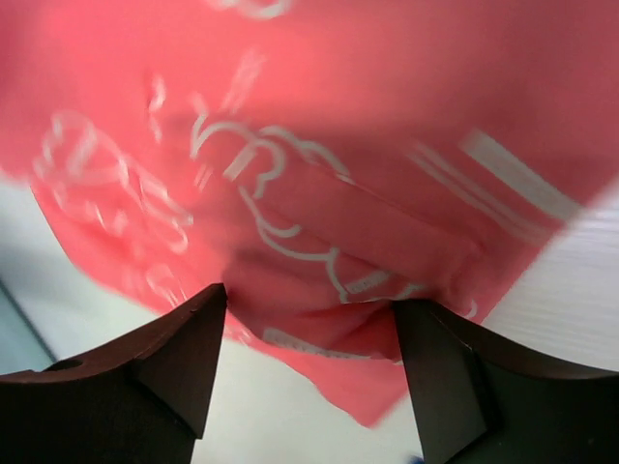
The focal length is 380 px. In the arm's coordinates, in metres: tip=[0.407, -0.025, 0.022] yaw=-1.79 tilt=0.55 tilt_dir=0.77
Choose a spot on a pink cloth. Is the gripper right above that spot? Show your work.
Pink cloth: pixel (319, 145)
Spot straight below the gripper: (309, 291)
Offset right in the picture ≈ -0.001 m
Offset up in the picture ≈ 0.056 m
Picture right, in the arm's axes = (cos(yaw), sin(yaw)) = (cos(-1.79), sin(-1.79)) = (-0.217, -0.976)
Picture up, in the arm's axes = (-sin(yaw), cos(yaw)) = (0.976, -0.217)
Move = offset right · picture right + offset up · picture up = -0.001 · (-0.217, -0.976) + 0.056 · (0.976, -0.217) = (0.055, -0.011) m
Goal = tip + move = (0.407, -0.025) + (0.055, -0.011) = (0.462, -0.036) m
Distance to move = √(0.055² + (-0.011)²) = 0.056 m
Lined up (within 0.02 m)? 0.056 ≥ 0.02, so no
